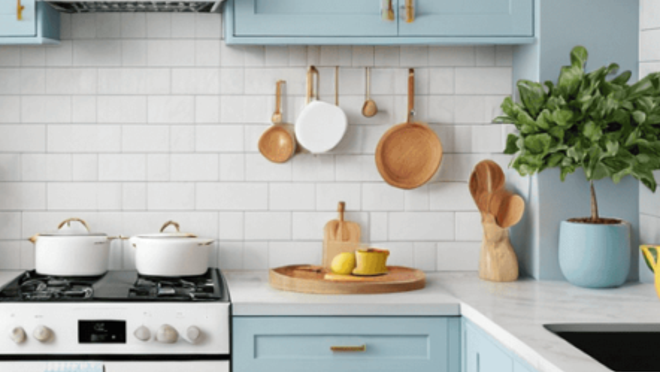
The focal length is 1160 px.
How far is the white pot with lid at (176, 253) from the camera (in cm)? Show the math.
Endpoints: (128, 239), (213, 239)
True size: about 24.3 cm
Size in the image = 213 - 128 = 85 px
Distance from the camera = focal length * true size / size in the image = 1160 * 24.3 / 85 = 331.6 cm
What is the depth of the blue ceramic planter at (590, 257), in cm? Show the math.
Endpoints: (558, 252), (630, 252)
True size: about 19.7 cm
Size in the image = 630 - 558 = 72 px
Distance from the camera = focal length * true size / size in the image = 1160 * 19.7 / 72 = 317.4 cm
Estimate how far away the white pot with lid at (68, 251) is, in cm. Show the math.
Endpoints: (29, 238), (118, 238)
True size: about 25.7 cm
Size in the image = 118 - 29 = 89 px
Distance from the camera = focal length * true size / size in the image = 1160 * 25.7 / 89 = 335.0 cm
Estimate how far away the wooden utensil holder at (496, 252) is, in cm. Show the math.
Endpoints: (491, 215), (491, 281)
True size: about 19.3 cm
Size in the image = 281 - 215 = 66 px
Distance from the camera = focal length * true size / size in the image = 1160 * 19.3 / 66 = 339.2 cm
